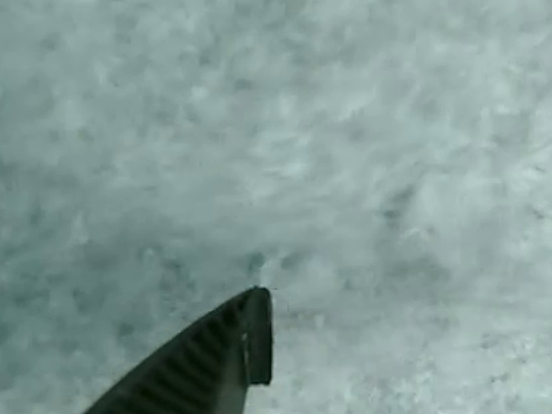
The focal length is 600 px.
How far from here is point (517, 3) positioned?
5.11 inches

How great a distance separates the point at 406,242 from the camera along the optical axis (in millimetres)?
144

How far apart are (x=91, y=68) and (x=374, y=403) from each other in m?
0.11

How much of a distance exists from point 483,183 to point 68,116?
0.10 m

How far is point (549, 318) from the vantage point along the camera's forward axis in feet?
0.49

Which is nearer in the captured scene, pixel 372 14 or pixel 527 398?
pixel 372 14

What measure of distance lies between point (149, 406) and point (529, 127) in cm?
10.2

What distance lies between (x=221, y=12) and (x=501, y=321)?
10.0 cm

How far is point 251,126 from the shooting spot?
0.450ft

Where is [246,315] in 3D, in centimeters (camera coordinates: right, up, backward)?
(-0.5, -2.0, -11.2)

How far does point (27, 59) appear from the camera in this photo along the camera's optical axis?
134 mm

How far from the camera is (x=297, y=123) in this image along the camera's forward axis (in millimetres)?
137

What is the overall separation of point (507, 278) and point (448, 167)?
0.106 ft

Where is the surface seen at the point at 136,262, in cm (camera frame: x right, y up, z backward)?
(-3.3, -1.3, -14.6)

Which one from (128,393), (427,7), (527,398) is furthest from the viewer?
(527,398)

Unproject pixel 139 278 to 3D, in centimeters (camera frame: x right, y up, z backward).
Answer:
(-3.2, -1.7, -14.7)

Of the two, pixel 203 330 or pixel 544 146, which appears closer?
pixel 203 330

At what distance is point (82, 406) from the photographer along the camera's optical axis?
0.509 feet

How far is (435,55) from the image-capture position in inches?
5.23

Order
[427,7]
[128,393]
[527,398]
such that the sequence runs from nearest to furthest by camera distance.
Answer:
[128,393] < [427,7] < [527,398]

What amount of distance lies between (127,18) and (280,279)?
2.70 inches

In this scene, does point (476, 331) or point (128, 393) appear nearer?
point (128, 393)

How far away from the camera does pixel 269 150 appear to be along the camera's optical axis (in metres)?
0.14
